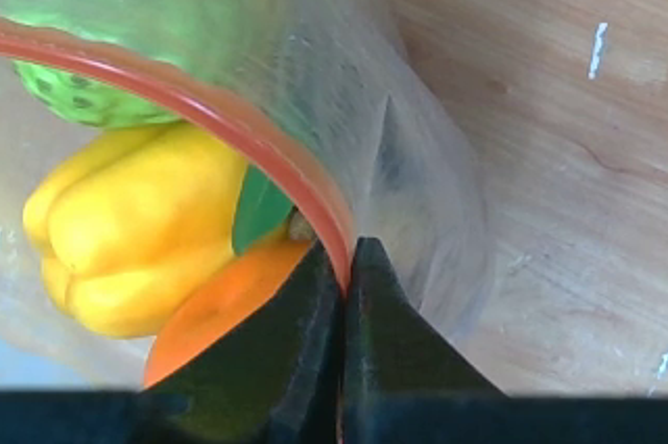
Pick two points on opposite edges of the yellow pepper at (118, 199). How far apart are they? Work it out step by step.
Physical size ≈ 5.5 cm
Edges: (75, 155), (199, 282)
Size in pixels = √((199 − 75)² + (282 − 155)²) = 177 px
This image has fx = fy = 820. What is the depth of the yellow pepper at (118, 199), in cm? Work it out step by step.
Distance from the camera = focal length × physical size / size in pixels = 820 × 5.5 / 177 = 25.5 cm
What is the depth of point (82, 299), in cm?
24.8
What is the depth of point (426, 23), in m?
0.379
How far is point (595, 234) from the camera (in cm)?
36.4
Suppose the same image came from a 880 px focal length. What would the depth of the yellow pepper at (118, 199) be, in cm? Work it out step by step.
Distance from the camera = focal length × physical size / size in pixels = 880 × 5.5 / 177 = 27.3 cm
